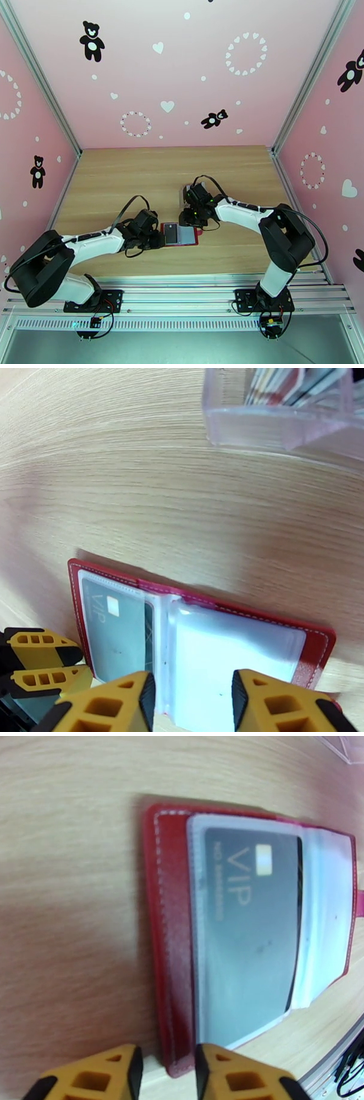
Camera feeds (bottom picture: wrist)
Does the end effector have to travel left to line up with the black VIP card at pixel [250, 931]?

no

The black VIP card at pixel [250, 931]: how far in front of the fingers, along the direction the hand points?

approx. 24 millimetres

